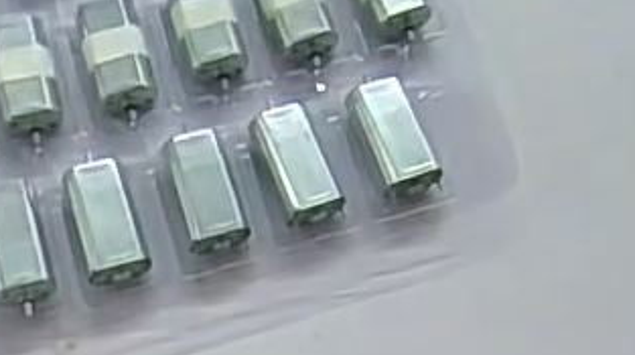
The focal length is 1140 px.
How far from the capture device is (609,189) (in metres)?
0.283

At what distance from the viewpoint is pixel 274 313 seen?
273mm

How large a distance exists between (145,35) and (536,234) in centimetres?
11.0

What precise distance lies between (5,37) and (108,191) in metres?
0.049

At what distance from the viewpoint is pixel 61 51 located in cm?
28.6

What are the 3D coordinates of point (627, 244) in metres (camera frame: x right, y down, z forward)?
(0.076, 0.016, 0.280)

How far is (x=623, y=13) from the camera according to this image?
29.9 centimetres

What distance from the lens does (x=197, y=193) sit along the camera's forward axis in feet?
0.884

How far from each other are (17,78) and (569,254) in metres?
0.142

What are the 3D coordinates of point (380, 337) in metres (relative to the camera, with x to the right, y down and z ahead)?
(0.015, 0.038, 0.271)

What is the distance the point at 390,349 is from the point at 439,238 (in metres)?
0.030

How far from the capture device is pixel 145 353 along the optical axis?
0.881ft

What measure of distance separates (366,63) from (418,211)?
0.133ft

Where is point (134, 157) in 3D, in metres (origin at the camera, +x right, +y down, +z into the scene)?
(-0.045, -0.005, 0.280)

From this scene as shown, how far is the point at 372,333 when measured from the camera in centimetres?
27.1

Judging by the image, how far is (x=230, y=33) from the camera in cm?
28.4

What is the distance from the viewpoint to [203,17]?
0.934ft
